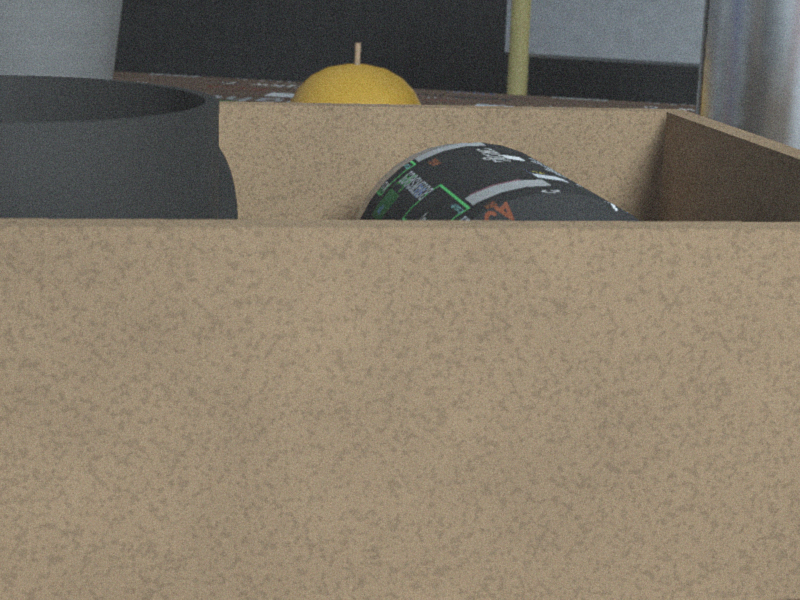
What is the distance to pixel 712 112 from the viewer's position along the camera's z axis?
1.873 ft

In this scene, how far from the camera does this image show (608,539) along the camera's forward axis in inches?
12.29

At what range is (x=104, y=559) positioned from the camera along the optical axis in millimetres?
295

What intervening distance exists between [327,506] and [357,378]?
0.025 meters

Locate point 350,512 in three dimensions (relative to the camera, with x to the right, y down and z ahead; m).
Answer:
(-0.009, 0.040, 0.302)

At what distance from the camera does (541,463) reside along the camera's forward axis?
1.004 ft

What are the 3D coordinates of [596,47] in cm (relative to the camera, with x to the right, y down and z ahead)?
(27.2, -34.9, 223.4)

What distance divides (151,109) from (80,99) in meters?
0.020

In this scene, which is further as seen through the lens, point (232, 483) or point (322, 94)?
point (322, 94)

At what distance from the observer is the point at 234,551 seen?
299 millimetres

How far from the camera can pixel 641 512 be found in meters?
0.312

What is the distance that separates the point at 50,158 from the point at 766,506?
0.154 meters

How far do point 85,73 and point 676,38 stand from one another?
1680 millimetres

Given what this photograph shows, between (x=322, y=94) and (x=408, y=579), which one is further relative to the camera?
(x=322, y=94)

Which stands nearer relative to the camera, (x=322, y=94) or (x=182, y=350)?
(x=182, y=350)

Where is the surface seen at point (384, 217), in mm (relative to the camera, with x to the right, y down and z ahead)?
(-4, -21, 416)

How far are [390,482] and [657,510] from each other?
0.175 ft

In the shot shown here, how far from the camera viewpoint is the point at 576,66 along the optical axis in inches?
133.50

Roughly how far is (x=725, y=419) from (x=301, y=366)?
0.273ft

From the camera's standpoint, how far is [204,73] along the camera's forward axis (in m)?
3.641

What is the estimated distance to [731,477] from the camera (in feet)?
1.029
